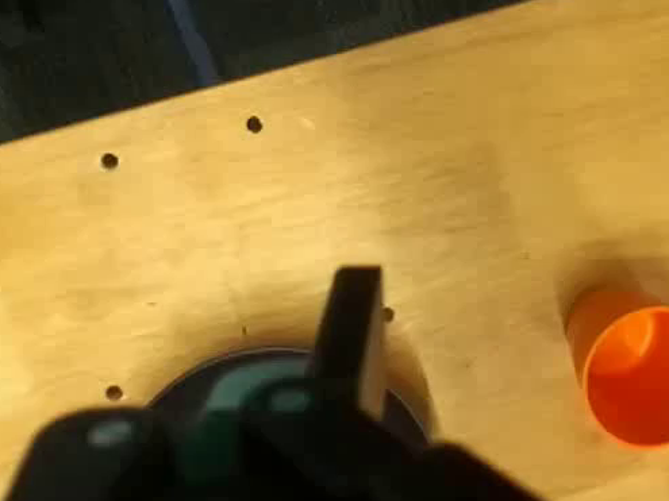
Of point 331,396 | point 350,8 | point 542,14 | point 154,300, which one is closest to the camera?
point 331,396

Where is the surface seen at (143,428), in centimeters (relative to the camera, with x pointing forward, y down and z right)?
(11.3, 1.9, -2.0)

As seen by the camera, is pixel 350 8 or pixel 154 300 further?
pixel 350 8

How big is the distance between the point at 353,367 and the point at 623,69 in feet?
1.507

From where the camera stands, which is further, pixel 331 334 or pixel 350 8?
pixel 350 8

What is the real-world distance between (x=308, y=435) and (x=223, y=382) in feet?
1.368

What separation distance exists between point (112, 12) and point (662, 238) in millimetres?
1039

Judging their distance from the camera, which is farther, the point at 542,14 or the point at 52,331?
the point at 52,331

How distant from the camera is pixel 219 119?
0.553 m

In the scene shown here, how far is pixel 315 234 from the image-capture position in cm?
56.7

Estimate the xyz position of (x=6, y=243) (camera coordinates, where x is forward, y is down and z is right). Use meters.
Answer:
(0.573, -0.005, -0.177)

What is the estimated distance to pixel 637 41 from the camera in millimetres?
537

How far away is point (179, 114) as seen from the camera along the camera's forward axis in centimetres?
55.3

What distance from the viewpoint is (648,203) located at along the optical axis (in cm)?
55.9

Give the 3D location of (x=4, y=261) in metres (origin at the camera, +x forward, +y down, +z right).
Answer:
(0.576, 0.005, -0.178)

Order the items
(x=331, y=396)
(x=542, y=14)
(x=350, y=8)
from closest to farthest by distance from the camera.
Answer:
(x=331, y=396), (x=542, y=14), (x=350, y=8)

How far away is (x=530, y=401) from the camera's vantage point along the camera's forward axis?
0.587 meters

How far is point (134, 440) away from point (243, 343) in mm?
474

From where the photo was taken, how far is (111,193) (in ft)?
1.851

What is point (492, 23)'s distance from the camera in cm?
53.7

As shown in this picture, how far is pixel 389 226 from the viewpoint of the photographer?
565 mm

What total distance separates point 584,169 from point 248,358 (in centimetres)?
21.5

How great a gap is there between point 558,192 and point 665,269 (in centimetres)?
8.1
